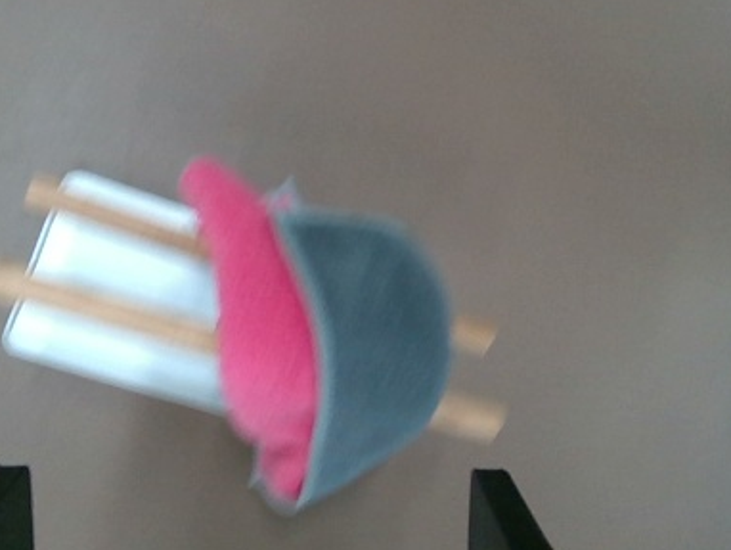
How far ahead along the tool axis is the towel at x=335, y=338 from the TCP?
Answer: 14.7cm.
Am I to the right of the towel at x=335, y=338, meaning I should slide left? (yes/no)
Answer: No.
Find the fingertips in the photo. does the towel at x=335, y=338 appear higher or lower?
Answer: Higher.
